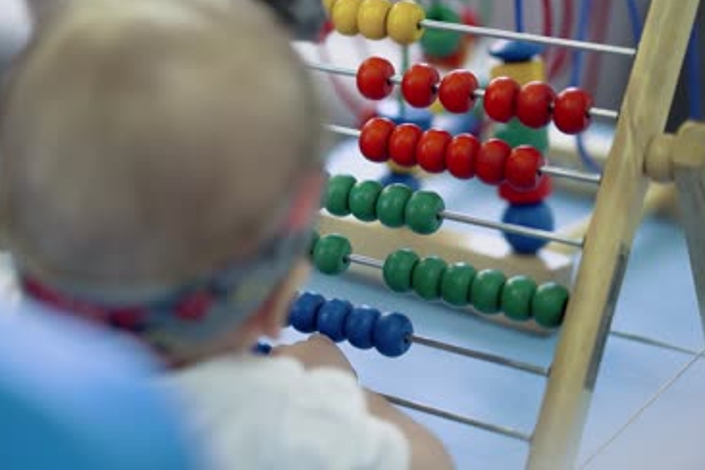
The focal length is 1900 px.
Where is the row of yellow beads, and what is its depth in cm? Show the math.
Pixel: (374, 16)
Edges: (322, 2), (420, 26)
Size in the image = √((420 - 322)² + (26 - 2)²) = 101 px
Physical size ≈ 7.8 cm
Depth = focal length · physical size / size in the image = 1900 · 7.8 / 101 = 146.7 cm
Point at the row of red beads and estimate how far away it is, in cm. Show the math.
Pixel: (467, 95)
Edges: (357, 74), (588, 112)
Size in the image = √((588 - 357)² + (112 - 74)²) = 234 px
Physical size ≈ 16.9 cm
Depth = focal length · physical size / size in the image = 1900 · 16.9 / 234 = 137.2 cm
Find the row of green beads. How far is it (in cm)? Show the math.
Pixel: (476, 287)
Edges: (384, 266), (565, 309)
Size in the image = √((565 - 384)² + (309 - 266)²) = 186 px
Physical size ≈ 13.6 cm
Depth = focal length · physical size / size in the image = 1900 · 13.6 / 186 = 138.9 cm
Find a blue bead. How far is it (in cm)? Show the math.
Pixel: (515, 51)
Edges: (490, 49), (542, 51)
Size in the image = √((542 - 490)² + (51 - 49)²) = 52 px
Physical size ≈ 4.8 cm
Depth = focal length · physical size / size in the image = 1900 · 4.8 / 52 = 175.4 cm
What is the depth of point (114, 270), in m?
0.906
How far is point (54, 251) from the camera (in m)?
0.911
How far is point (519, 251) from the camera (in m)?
1.742
